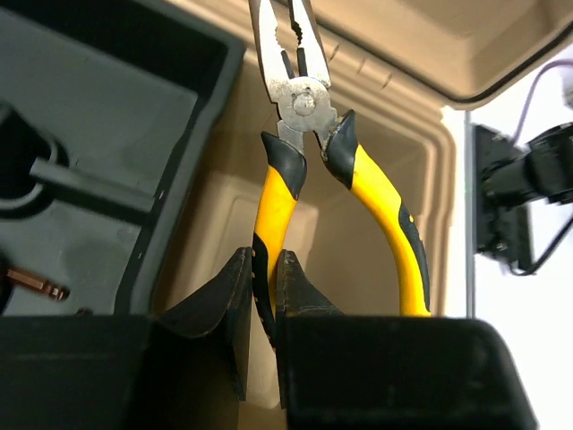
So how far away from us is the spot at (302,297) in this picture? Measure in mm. 92 mm
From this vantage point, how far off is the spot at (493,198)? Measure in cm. 48.2 cm
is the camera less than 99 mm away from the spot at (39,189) Nope
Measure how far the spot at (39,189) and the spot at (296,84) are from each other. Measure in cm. 13.3 cm
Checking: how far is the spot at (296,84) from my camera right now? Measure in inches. 4.8 in
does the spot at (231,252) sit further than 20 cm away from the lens Yep
